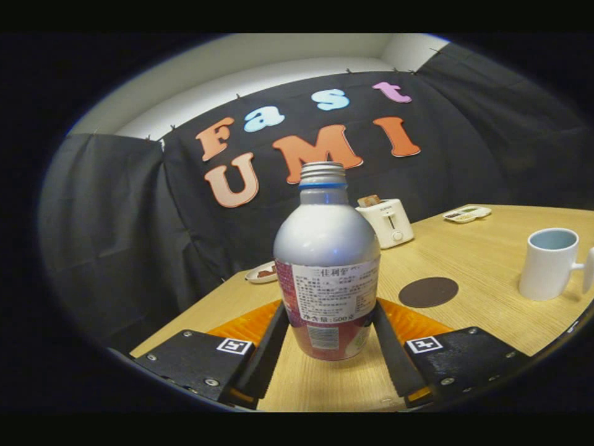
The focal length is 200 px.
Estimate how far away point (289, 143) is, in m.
0.73
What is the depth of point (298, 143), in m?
0.73
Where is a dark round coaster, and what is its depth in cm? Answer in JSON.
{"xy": [425, 292], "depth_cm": 27.2}
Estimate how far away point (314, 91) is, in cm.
67.6
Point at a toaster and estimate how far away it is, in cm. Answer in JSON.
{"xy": [386, 217], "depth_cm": 51.7}
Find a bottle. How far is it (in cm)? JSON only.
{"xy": [326, 248], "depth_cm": 10.0}
